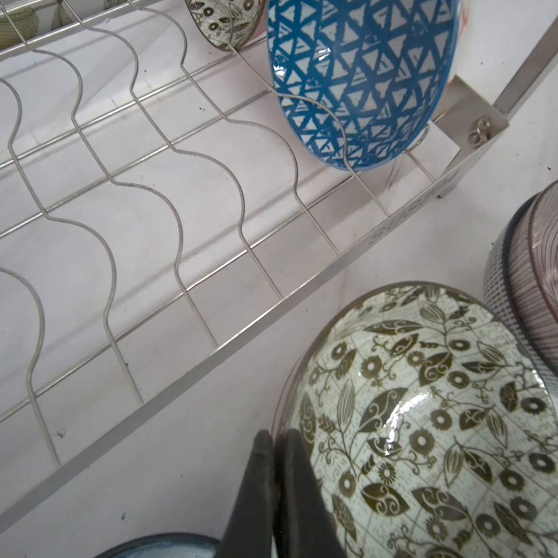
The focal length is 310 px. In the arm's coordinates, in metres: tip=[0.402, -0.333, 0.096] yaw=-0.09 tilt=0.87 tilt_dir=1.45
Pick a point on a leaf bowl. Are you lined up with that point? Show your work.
Leaf bowl: at (432, 425)
Spot straight below the gripper: (271, 435)
Error right in the image ≈ 0.075 m
Error up in the image ≈ 0.005 m
Image right, in the arm's axes = (cos(yaw), sin(yaw)) = (cos(-0.09), sin(-0.09)) = (0.996, -0.090)
Image up, in the arm's axes = (-sin(yaw), cos(yaw)) = (0.090, 0.996)
Move = error right · image right + error up · image up = 0.075 · (0.996, -0.090) + 0.005 · (0.090, 0.996) = (0.075, -0.002) m
Target = tip + move = (0.402, -0.333) + (0.075, -0.002) = (0.477, -0.335) m
Length of the move = √(0.075² + (-0.002)²) = 0.075 m
Lined up (within 0.02 m)? 0.075 ≥ 0.02, so no
